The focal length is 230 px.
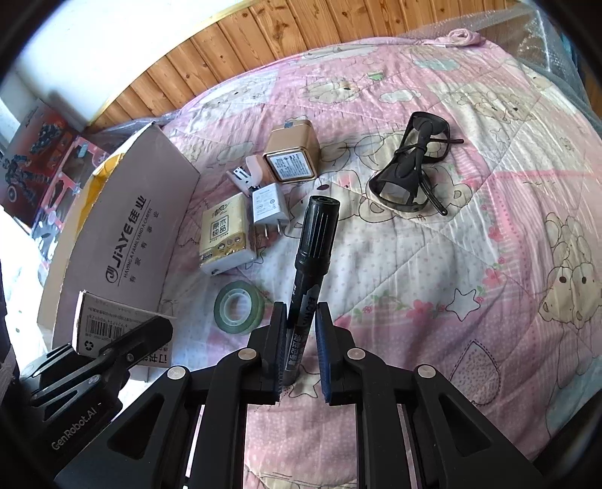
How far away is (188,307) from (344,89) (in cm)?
39.4

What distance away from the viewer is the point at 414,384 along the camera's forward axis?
0.06 m

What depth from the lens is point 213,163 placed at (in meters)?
0.33

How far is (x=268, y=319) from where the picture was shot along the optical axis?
18.5cm

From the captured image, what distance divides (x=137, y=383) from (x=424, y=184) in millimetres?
377

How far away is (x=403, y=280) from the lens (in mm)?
159

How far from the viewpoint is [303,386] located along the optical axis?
14.8 cm

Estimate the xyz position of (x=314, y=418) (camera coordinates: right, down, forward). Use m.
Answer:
(0.012, 0.121, 0.134)

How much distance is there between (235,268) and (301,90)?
0.35 m

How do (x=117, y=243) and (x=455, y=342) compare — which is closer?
(x=455, y=342)

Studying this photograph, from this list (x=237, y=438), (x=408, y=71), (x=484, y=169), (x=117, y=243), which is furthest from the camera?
(x=408, y=71)

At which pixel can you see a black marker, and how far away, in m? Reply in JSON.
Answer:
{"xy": [312, 256], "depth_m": 0.102}

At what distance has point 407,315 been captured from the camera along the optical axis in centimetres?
14.7

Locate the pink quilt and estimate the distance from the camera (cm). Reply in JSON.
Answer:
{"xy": [489, 245], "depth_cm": 14.2}

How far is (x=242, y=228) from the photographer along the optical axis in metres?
0.21

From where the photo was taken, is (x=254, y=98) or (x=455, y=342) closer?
(x=455, y=342)

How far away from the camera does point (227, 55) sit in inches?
17.83

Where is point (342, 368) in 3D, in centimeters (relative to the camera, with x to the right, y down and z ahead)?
(1.6, 4.3, 7.5)

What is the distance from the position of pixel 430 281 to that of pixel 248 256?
0.15 metres
